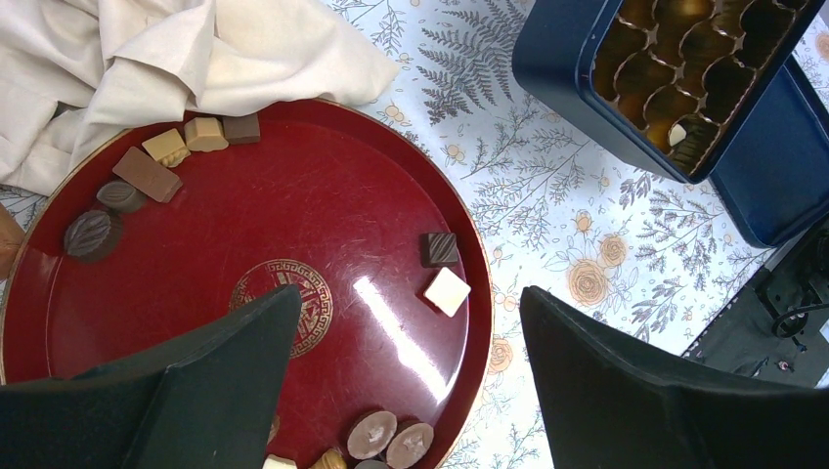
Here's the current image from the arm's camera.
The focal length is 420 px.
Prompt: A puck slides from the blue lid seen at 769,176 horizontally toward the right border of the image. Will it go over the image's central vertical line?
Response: no

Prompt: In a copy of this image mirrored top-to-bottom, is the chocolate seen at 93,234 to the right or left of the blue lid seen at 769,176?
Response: left

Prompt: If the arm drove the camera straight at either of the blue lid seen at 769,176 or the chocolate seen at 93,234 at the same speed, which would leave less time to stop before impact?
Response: the chocolate

